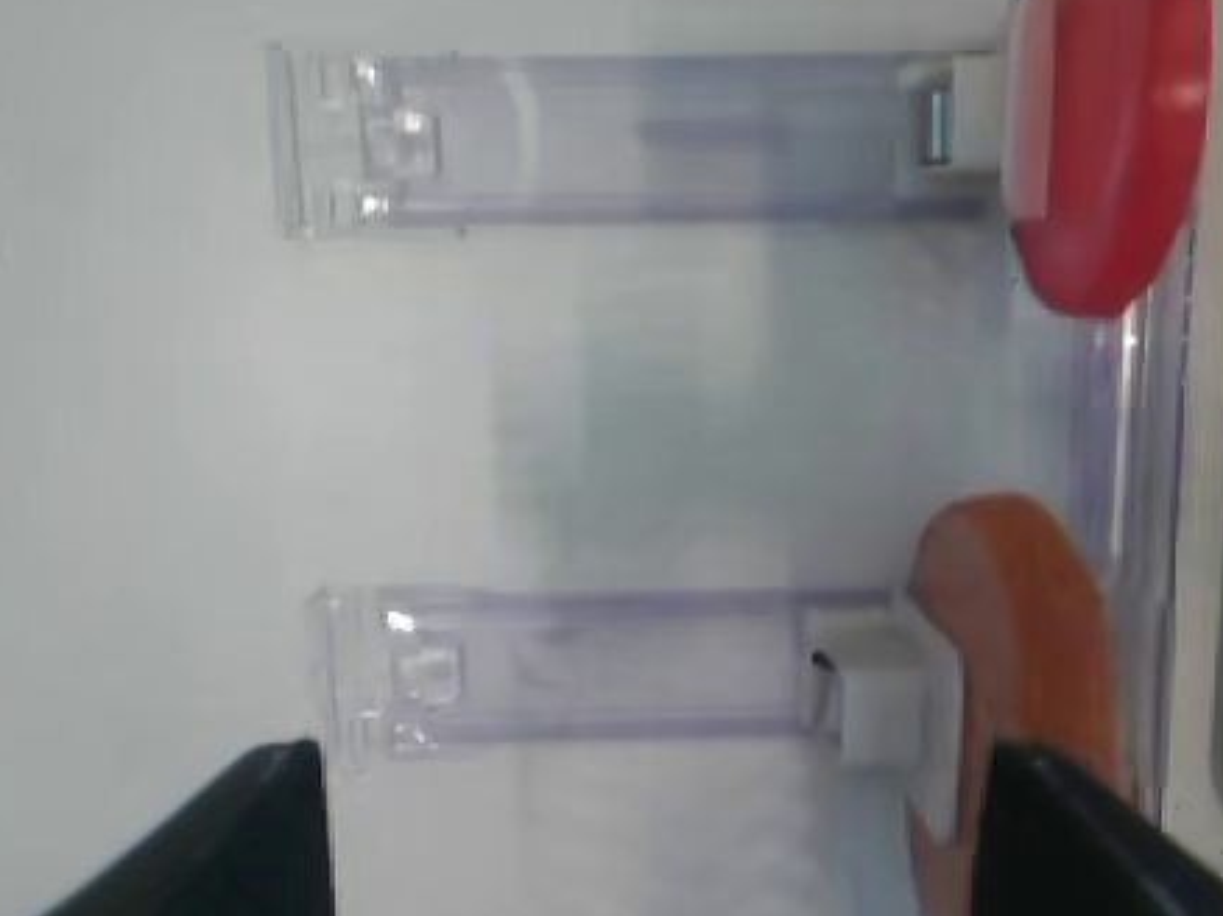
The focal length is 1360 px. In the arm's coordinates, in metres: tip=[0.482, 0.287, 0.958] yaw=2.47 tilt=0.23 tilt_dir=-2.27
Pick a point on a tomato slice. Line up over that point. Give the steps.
Tomato slice: pixel (1115, 93)
Spot straight below the gripper: (633, 489)
Error right in the picture: about 0.075 m
Error up in the picture: about 0.074 m
Picture right, in the arm's axes = (cos(yaw), sin(yaw)) = (cos(2.47), sin(2.47)) = (-0.783, 0.622)
Picture up, in the arm's axes = (-sin(yaw), cos(yaw)) = (-0.622, -0.783)
Move = error right * picture right + error up * picture up = 0.075 * (-0.783, 0.622) + 0.074 * (-0.622, -0.783) = (-0.105, -0.011) m
Target = tip + move = (0.482, 0.287) + (-0.105, -0.011) = (0.377, 0.276) m
Length of the move = sqrt((-0.105)^2 + (-0.011)^2) = 0.106 m
Lined up before the move (within 0.02 m)? 0.106 >= 0.02, so no
